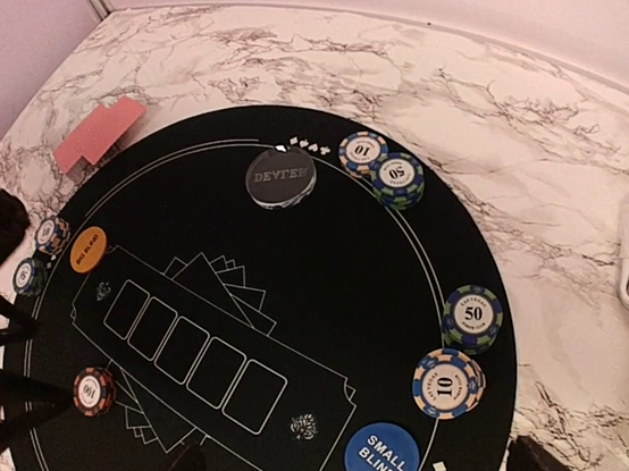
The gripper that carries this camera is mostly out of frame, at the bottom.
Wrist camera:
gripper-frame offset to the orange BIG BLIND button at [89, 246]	26 centimeters to the left, 3 centimeters down, 24 centimeters forward
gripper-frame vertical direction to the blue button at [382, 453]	down
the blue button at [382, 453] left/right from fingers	2 centimeters to the right
